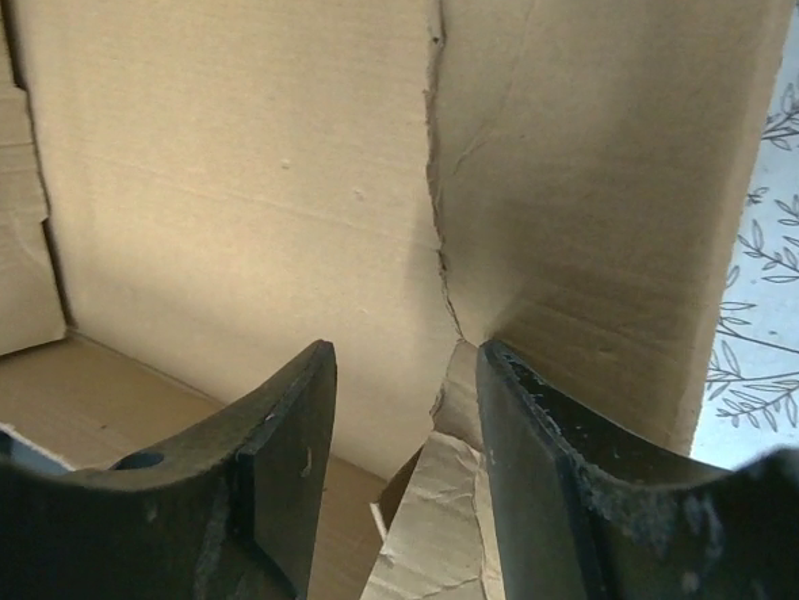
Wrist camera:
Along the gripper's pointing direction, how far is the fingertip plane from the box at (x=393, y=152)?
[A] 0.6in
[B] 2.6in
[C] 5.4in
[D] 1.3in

[B]

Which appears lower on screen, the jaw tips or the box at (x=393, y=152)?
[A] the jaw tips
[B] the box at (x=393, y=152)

[A]

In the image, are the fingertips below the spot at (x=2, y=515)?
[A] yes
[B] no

[B]

